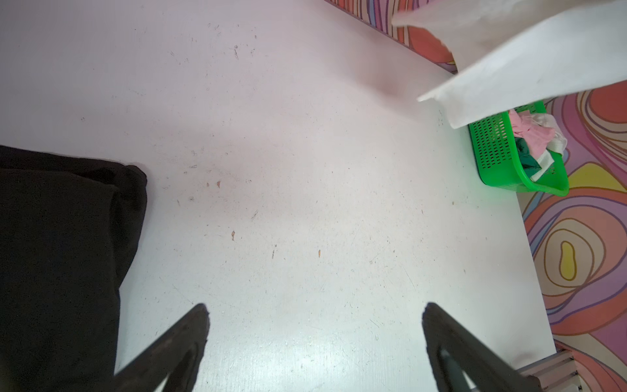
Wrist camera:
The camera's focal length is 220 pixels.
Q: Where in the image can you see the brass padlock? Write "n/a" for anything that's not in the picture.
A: n/a
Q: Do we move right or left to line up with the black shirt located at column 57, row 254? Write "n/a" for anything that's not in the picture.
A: left
